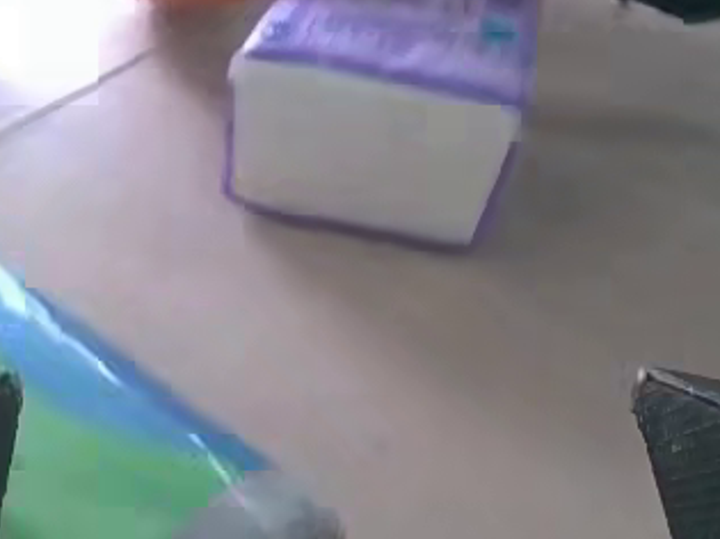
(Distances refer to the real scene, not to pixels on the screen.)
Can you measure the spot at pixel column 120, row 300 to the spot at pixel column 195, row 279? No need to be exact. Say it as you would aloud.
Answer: Two centimetres
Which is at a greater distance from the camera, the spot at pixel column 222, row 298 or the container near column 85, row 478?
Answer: The spot at pixel column 222, row 298
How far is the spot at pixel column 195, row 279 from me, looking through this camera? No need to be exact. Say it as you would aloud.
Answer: Twenty-six centimetres
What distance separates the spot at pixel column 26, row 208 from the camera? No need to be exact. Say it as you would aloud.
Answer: Twenty-eight centimetres
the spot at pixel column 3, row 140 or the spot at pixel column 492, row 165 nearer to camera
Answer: The spot at pixel column 492, row 165
